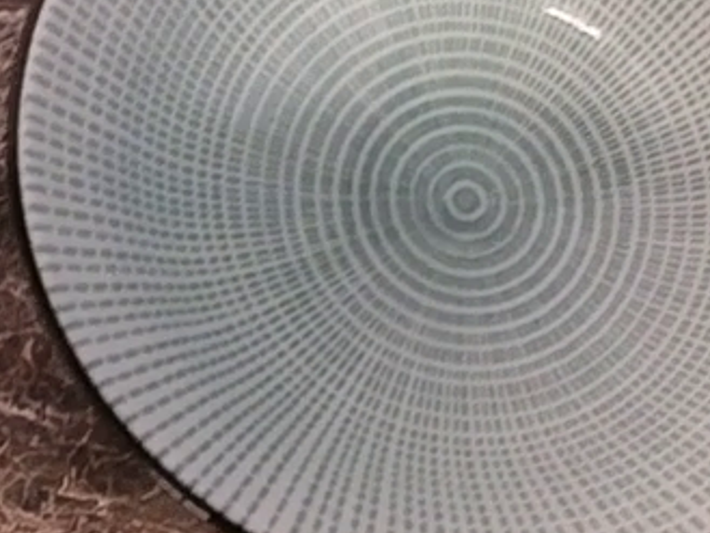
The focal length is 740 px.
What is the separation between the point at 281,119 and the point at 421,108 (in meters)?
0.026

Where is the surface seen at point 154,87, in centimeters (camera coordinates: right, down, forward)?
(-2.5, -2.3, 9.1)

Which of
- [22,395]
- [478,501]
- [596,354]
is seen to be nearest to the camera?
[478,501]

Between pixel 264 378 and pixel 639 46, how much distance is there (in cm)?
7.7

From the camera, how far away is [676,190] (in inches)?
4.22

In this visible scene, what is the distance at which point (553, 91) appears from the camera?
11.9 centimetres

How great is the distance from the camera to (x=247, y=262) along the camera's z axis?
4.01 inches

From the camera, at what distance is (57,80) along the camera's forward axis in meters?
0.080

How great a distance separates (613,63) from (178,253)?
7.5 cm

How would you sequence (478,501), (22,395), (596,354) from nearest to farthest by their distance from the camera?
(478,501) < (596,354) < (22,395)

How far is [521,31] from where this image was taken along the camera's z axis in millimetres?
116

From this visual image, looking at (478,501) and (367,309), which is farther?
(367,309)

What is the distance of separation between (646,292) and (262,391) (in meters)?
0.059

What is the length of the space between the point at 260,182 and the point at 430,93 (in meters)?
0.035

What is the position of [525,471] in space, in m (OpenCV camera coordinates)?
(0.022, 0.026, 0.090)

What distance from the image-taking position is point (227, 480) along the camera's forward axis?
0.243 ft

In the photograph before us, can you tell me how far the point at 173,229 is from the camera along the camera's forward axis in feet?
0.296

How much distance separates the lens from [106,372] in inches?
2.91

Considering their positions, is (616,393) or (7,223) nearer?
(616,393)

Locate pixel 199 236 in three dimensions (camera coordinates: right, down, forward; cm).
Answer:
(-2.0, -0.4, 9.4)

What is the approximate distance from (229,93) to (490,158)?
0.046 metres

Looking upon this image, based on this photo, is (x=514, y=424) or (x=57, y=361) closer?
(x=514, y=424)

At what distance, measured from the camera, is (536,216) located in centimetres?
12.3
